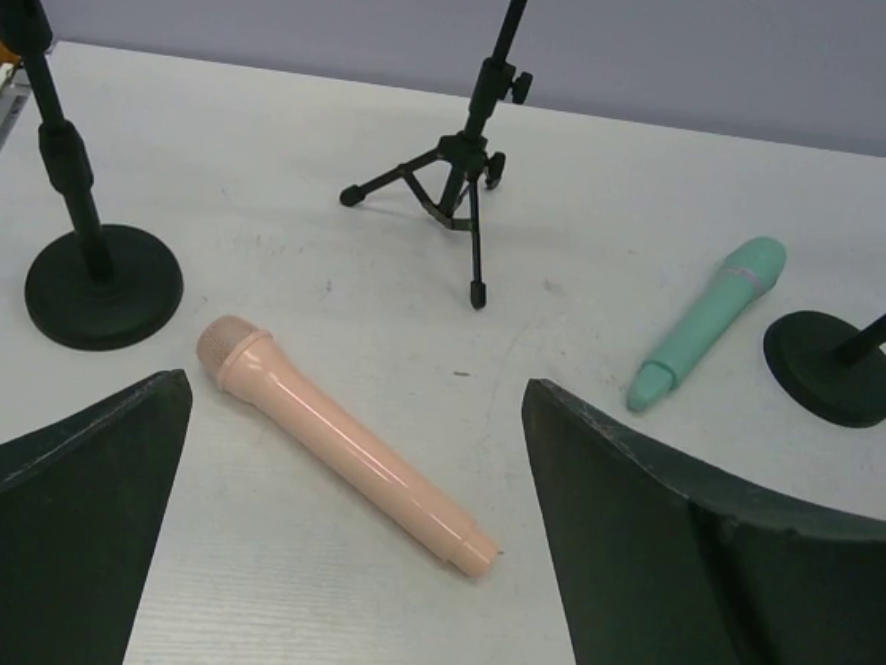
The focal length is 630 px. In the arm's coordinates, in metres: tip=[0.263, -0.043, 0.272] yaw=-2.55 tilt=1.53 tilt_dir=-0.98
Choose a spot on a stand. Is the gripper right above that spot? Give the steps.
Stand: pixel (463, 150)
Spot straight below the gripper: (291, 618)
Offset right in the picture: about 0.096 m
Offset up in the picture: about 0.313 m
Picture right, in the arm's axes = (cos(yaw), sin(yaw)) = (cos(-2.55), sin(-2.55)) = (-0.830, -0.558)
Picture up, in the arm's axes = (-sin(yaw), cos(yaw)) = (0.558, -0.830)
Move = offset right * picture right + offset up * picture up = 0.096 * (-0.830, -0.558) + 0.313 * (0.558, -0.830) = (0.095, -0.313) m
New position = tip + move = (0.263, -0.043) + (0.095, -0.313) = (0.358, -0.356) m
Distance to move = sqrt(0.095^2 + (-0.313)^2) = 0.327 m
Lined up (within 0.02 m)? 0.327 >= 0.02, so no
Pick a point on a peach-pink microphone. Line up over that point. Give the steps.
Peach-pink microphone: pixel (247, 365)
Spot straight below the gripper: (291, 618)
Offset right in the picture: about -0.044 m
Offset up in the picture: about 0.140 m
Picture right, in the arm's axes = (cos(yaw), sin(yaw)) = (cos(-2.55), sin(-2.55)) = (-0.830, -0.558)
Picture up, in the arm's axes = (-sin(yaw), cos(yaw)) = (0.558, -0.830)
Move = offset right * picture right + offset up * picture up = -0.044 * (-0.830, -0.558) + 0.140 * (0.558, -0.830) = (0.115, -0.092) m
New position = tip + move = (0.263, -0.043) + (0.115, -0.092) = (0.378, -0.135) m
Distance to move = sqrt(0.115^2 + (-0.092)^2) = 0.147 m
Lined up to begin with (within 0.02 m)? 0.147 >= 0.02, so no
